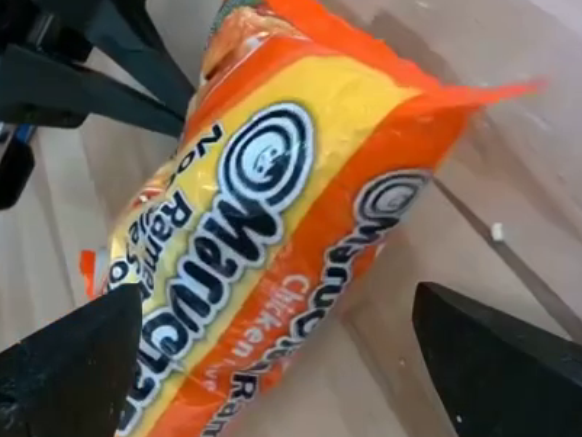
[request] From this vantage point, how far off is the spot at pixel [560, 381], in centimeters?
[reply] 7.0 cm.
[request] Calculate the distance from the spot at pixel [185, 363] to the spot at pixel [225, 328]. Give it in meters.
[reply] 0.015 m.
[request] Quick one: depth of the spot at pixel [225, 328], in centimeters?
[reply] 10.8 cm.
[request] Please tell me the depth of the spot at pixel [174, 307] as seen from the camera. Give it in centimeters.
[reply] 11.2 cm.
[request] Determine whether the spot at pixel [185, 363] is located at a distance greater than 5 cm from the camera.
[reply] Yes.
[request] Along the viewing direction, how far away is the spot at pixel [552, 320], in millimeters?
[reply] 100 mm.
